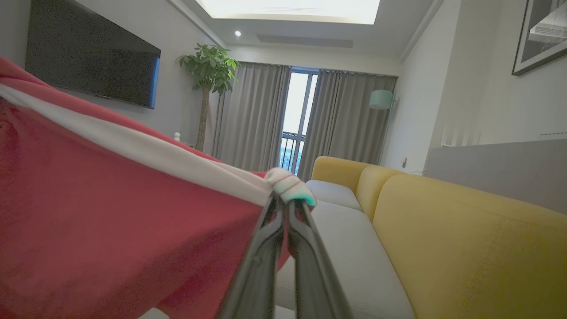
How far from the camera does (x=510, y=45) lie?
1286 mm

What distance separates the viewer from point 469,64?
1512 millimetres

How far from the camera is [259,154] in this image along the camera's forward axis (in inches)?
159.03

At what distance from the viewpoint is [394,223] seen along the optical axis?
1.041m

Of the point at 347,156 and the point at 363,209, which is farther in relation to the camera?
the point at 347,156

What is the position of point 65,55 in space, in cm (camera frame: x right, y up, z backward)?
(-174.7, 97.4, -164.3)

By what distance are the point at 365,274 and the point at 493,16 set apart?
6.689ft

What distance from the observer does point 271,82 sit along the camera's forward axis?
12.696 feet

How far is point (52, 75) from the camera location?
62.31 inches

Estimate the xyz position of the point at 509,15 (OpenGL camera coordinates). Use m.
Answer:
(1.490, 1.070, -1.328)

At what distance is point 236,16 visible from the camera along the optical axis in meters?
3.000

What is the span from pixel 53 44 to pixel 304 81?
3.226 m

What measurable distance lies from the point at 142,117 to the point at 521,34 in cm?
334.6

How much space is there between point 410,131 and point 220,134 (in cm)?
316.9

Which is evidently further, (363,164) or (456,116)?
(363,164)

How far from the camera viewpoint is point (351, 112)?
3.572m

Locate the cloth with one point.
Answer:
[110,230]

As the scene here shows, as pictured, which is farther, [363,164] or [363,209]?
[363,164]
